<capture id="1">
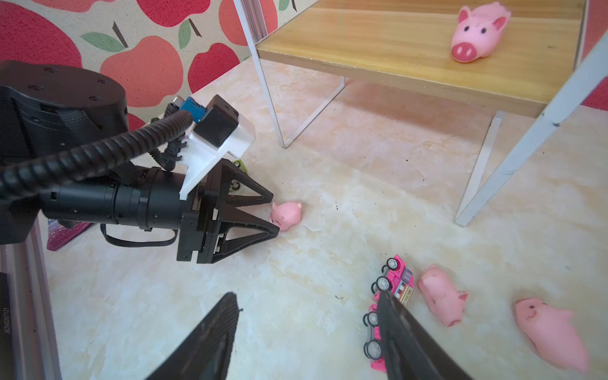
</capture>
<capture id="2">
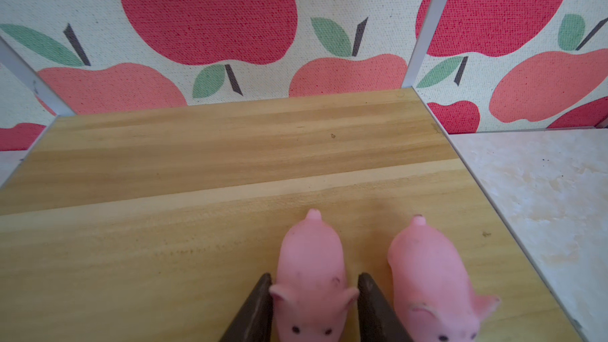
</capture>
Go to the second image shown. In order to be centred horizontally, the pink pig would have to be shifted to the left.
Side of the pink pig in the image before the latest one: right.
